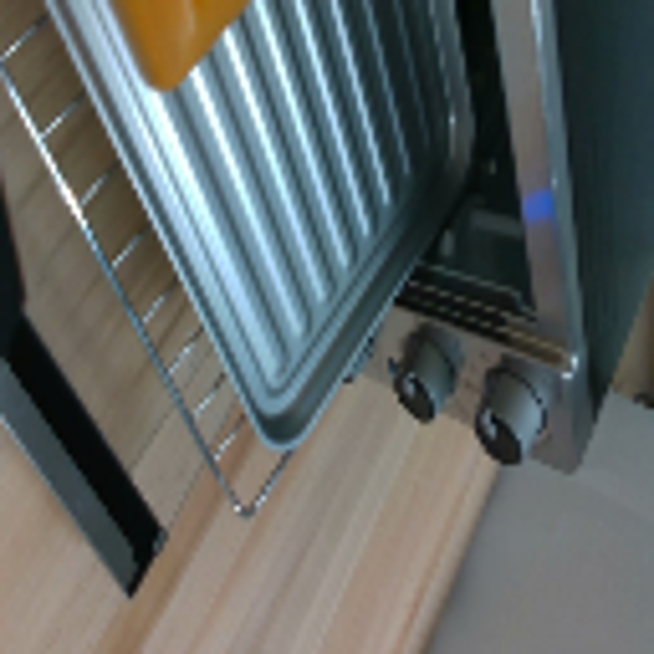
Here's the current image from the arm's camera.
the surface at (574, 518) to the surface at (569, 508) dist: 11 mm
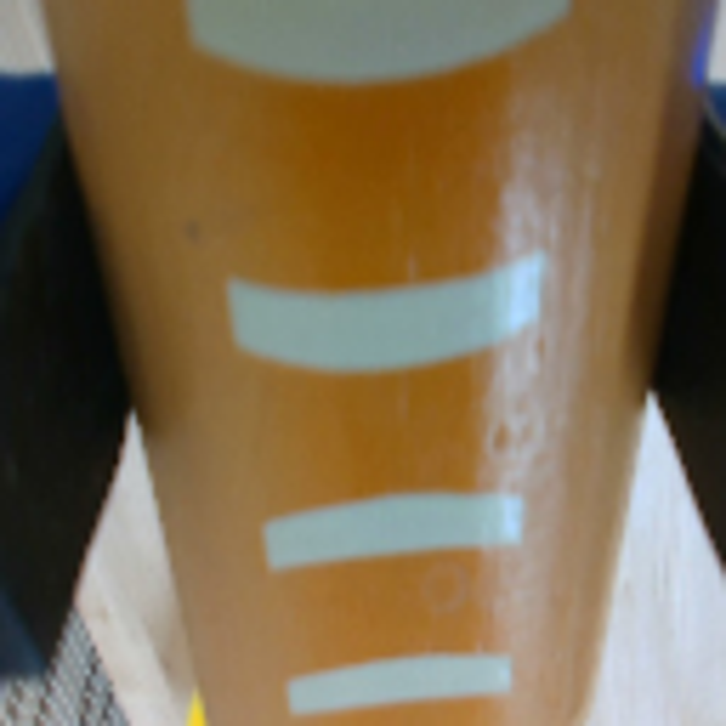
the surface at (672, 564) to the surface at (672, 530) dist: 21 mm
